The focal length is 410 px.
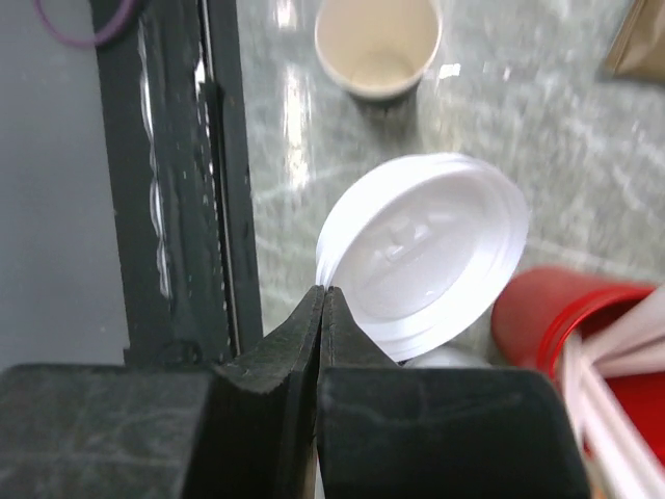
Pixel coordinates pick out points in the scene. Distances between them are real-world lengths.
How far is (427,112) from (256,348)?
1.139 feet

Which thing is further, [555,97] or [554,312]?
[555,97]

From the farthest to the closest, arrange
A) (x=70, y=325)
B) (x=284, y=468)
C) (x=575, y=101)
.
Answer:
(x=70, y=325) > (x=575, y=101) > (x=284, y=468)

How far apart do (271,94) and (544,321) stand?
0.320 metres

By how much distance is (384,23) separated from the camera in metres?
0.360

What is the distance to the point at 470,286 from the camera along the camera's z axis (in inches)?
6.57

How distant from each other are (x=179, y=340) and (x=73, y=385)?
43.1cm

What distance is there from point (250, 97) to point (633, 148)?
0.362 m

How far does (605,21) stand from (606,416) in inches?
13.15

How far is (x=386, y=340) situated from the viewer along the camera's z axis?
0.166m

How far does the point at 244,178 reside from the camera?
0.418 meters

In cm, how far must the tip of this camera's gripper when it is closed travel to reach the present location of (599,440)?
19.9

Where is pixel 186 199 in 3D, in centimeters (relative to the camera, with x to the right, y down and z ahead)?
(-15.9, -5.0, 42.3)

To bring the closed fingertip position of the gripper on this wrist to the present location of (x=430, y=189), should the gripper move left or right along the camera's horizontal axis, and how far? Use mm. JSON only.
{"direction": "right", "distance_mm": 37}

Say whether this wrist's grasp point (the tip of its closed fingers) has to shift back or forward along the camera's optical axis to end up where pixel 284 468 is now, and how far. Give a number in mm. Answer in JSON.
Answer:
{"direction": "back", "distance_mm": 87}

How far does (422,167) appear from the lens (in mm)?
136

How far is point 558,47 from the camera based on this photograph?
14.46 inches

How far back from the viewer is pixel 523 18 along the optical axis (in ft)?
1.217

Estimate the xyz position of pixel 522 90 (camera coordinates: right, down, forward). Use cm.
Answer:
(16.8, -14.4, 37.3)

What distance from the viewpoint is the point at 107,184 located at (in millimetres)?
434

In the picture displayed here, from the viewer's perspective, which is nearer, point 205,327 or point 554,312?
point 554,312

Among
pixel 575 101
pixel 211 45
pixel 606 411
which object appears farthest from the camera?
pixel 211 45

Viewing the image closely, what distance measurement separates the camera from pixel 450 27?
0.381m

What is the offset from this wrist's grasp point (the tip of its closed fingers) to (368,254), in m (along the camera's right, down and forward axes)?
(0.016, -0.016, 0.001)

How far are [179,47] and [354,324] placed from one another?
42.1cm

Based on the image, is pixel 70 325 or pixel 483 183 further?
pixel 70 325

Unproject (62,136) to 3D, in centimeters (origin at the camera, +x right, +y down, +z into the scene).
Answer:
(-30.2, -12.0, 44.0)
